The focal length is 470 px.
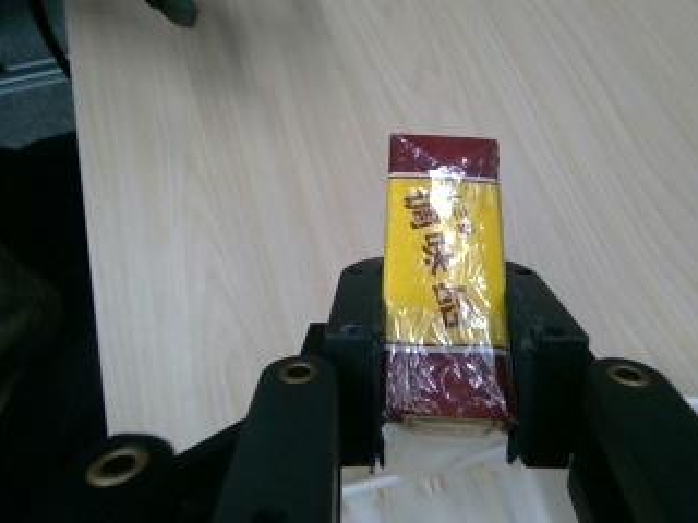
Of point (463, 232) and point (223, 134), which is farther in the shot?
point (223, 134)

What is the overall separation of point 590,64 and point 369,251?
0.221m

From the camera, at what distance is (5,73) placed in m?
1.228

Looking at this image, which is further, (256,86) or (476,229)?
(256,86)

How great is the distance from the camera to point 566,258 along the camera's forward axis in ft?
0.922

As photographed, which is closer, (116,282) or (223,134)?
(116,282)

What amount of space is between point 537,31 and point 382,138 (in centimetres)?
15.4

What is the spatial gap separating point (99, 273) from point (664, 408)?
0.309 m

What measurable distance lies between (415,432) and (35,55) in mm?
1535

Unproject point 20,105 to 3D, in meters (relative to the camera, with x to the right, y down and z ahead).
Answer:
(-0.791, -0.378, 1.207)

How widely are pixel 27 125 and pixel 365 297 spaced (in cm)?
137.7

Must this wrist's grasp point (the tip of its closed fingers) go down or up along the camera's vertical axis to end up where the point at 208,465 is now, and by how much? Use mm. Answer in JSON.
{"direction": "down", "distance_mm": 19}

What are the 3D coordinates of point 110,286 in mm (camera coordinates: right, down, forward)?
(-143, 15, 296)

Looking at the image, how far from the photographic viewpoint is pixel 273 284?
29.0 cm

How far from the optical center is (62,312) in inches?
16.34

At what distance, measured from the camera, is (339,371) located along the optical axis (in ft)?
0.250

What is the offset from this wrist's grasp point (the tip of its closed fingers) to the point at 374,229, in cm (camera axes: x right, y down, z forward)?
(-0.2, -2.8, 18.7)

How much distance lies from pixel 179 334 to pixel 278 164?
126 millimetres

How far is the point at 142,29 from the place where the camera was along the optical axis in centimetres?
37.7

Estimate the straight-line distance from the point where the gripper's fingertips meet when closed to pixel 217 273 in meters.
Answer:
0.208

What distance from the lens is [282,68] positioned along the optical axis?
1.165 feet

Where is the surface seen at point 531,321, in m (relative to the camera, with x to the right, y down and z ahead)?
(0.030, 0.010, 0.075)

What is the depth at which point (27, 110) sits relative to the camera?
1.201 metres

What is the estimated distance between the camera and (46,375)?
0.388 meters

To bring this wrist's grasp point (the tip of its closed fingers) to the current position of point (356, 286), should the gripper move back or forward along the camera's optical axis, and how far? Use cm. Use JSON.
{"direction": "back", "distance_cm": 1.9}

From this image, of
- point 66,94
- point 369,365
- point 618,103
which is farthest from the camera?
point 66,94

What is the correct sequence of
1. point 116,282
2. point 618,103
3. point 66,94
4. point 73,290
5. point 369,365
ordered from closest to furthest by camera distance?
point 369,365, point 116,282, point 618,103, point 73,290, point 66,94
